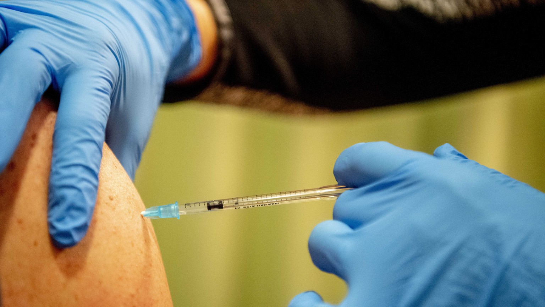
The span of the syringe at (245, 201) from edge to edge is 0.2 inches.
To fit around the teal needle cap base at (162, 211), the fingers should spread 0.2 inches.
Physically, the teal needle cap base at (162, 211) is about 0.7 inches in length.
